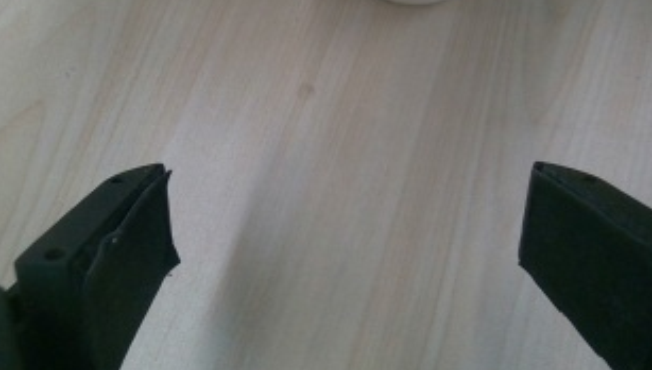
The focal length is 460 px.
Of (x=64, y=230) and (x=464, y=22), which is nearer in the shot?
(x=64, y=230)

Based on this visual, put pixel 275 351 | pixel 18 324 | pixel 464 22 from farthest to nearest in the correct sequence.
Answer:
pixel 464 22
pixel 275 351
pixel 18 324

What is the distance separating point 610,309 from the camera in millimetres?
65

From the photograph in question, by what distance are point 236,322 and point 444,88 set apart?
10.8 centimetres

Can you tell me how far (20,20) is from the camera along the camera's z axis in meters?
0.161

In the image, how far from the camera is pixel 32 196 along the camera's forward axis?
151 millimetres

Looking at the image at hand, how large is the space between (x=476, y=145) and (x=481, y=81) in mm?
24

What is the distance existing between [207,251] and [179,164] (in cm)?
3.1

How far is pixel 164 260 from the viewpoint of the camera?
9.5cm

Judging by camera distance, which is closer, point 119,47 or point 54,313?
point 54,313

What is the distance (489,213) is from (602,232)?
0.319 ft

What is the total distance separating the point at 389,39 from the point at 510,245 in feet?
0.277

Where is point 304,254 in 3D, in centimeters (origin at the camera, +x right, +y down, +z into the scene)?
(-0.7, 2.3, 15.4)

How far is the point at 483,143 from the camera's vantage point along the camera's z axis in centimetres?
16.5

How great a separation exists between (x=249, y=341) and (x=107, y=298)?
0.084 meters

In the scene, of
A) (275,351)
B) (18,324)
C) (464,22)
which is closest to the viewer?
(18,324)

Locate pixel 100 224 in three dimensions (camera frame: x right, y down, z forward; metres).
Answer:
(-0.036, 0.006, 0.072)

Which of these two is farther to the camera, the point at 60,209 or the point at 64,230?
the point at 60,209

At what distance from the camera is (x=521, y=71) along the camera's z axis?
172mm

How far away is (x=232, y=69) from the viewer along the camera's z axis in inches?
6.44

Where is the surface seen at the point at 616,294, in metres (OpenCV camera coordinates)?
(0.038, 0.014, 0.063)

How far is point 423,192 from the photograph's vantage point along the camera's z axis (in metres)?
0.160

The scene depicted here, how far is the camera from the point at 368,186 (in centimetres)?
15.9
